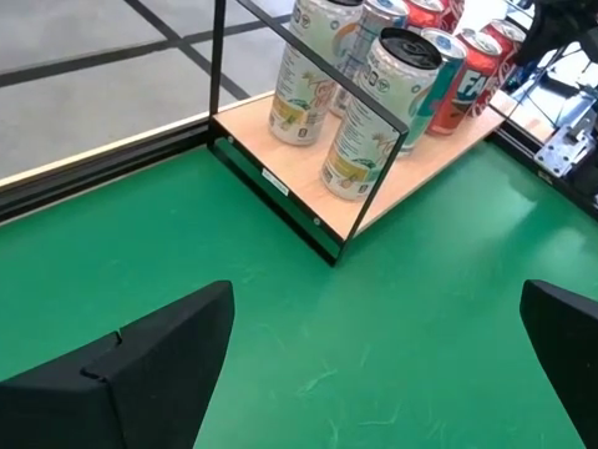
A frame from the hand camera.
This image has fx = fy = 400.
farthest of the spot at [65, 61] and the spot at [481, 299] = The spot at [65, 61].
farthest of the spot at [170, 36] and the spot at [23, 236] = The spot at [170, 36].
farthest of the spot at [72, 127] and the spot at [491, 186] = The spot at [72, 127].
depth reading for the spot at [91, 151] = 421 millimetres.
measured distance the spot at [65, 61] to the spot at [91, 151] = 1889 millimetres.
